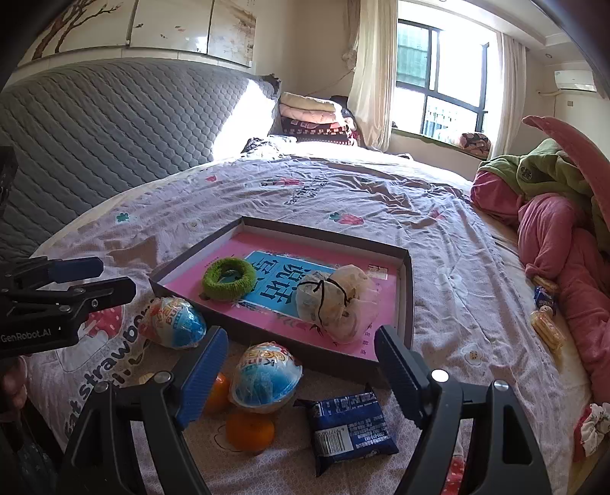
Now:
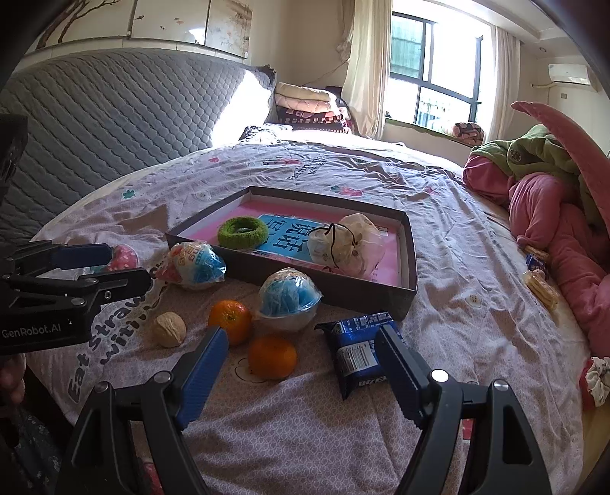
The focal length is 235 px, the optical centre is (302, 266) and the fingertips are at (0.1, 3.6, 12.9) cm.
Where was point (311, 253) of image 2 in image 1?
[299, 308]
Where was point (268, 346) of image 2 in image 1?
[244, 422]
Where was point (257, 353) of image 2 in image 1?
[234, 426]
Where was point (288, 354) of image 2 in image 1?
[265, 431]
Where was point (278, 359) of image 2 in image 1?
[254, 435]
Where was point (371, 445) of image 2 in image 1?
out of view
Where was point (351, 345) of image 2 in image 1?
[328, 429]
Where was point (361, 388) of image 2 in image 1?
[337, 465]
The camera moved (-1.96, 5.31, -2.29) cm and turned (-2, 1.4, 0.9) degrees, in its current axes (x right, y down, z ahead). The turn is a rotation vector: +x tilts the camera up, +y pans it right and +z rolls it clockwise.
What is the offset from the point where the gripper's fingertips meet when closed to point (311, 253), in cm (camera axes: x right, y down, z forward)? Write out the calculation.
Same point in image 1: (299, 308)
Lens distortion: small
With the camera's turn undone = (299, 308) rotated by (2, -1.4, -0.9) degrees = (294, 300)
Shift in y = 300 − 253 = 47 px
Pixels from centre = 300 − 266 = 34 px
Depth = (focal length × move down − pixels from centre × move ahead) ÷ shift = (235 × 5.31 − 34 × (-2.29)) ÷ 47 = (1247.85 − (-77.86)) ÷ 47 = 1325.71 ÷ 47 = 28.2 cm
Right of the camera = (x − centre x) × depth ÷ focal length = (311 − 302) × 28.2 ÷ 235 = 1.1 cm
Down from the camera = (y − centre y) × depth ÷ focal length = (253 − 266) × 28.2 ÷ 235 = -1.6 cm
Offset = (right, down, depth) − fingertips = (1.1, -1.6, 28.2) − (0.1, 3.6, 12.9) = (1.0, -5.2, 15.3) cm
Between the fingers? no
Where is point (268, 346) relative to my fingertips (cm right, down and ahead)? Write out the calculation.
Same point in image 1: (244, 422)
Lens distortion: too large to triangulate
Estimated depth ≈ 16.8 cm
Right of the camera ≈ -2.6 cm
Down from the camera ≈ 6.0 cm
Offset = (right, down, depth) − fingertips = (-2.6, 6.0, 16.8) − (0.1, 3.6, 12.9) = (-2.7, 2.4, 3.9) cm
Between the fingers? no
